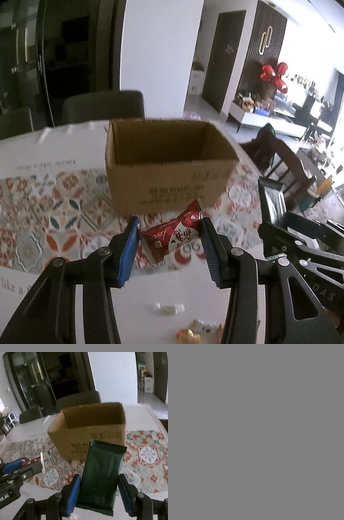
**Can you tell how much farther the camera is from point [35, 447] than from the open brown cardboard box at [88, 433]? (Unit: centimetres)**
26.4 cm.

**Give an estimate of the distance between the green packet at [103, 475] and point [167, 382]. (Unit: centimetres)**
278.6 cm.

**Find the depth of the green packet at [103, 475]. (Unit: centimetres)**
10.4 cm.

**What's the distance to point [53, 378] from the camera position? (Unit: centimetres)**
143.7 cm.

**What's the depth of point [65, 493] in this frame? (Unit: centimetres)**
7.6 cm.

